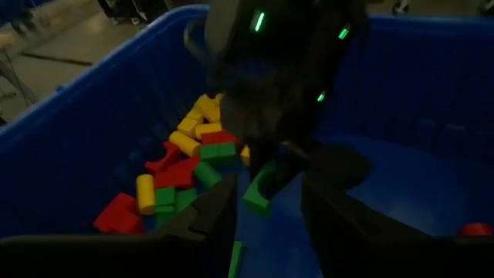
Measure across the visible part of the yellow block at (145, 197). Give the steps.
Real size ≈ 6.7 cm
Edges: (144, 174), (147, 214)
Size in the image = √((147 - 144)² + (214 - 174)²) = 40 px
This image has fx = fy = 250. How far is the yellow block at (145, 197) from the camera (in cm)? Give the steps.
Depth = focal length × real size / size in the image = 250 × 6.7 / 40 = 41.9 cm
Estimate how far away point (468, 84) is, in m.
0.302
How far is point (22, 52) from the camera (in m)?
3.456
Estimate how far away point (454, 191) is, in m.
0.348
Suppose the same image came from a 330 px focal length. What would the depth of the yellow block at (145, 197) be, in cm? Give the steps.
Depth = focal length × real size / size in the image = 330 × 6.7 / 40 = 55.3 cm
